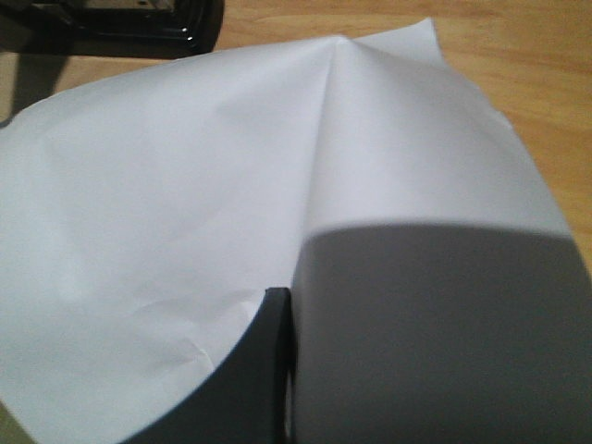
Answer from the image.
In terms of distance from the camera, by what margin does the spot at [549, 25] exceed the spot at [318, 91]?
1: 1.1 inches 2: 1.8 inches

2

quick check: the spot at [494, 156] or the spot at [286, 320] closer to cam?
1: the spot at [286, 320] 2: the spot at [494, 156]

1

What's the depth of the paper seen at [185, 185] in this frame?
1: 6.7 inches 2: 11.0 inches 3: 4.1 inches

1

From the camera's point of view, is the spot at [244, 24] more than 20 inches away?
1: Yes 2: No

2

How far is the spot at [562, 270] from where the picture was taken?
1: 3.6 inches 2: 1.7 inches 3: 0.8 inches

1

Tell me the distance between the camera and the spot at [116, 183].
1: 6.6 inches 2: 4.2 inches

1

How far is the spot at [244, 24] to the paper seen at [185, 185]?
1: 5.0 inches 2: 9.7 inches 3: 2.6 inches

1

